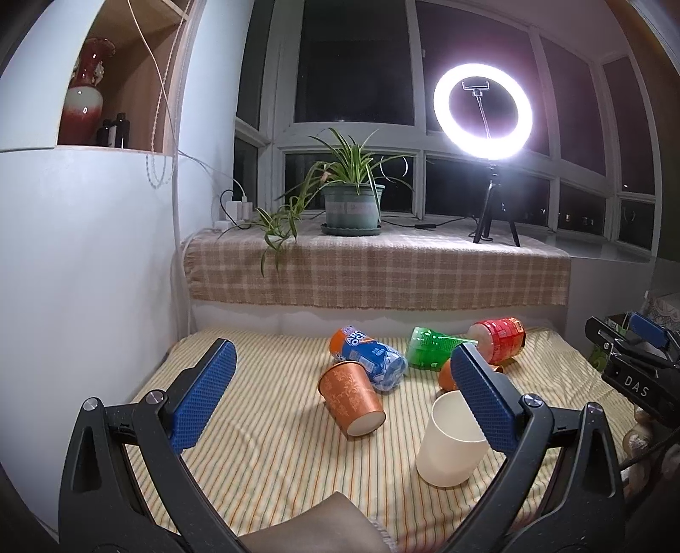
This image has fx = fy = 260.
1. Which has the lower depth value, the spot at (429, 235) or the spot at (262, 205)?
spot at (429, 235)
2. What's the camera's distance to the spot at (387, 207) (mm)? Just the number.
1265
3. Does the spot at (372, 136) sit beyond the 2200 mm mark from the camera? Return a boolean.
False
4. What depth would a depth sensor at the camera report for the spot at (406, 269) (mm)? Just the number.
501
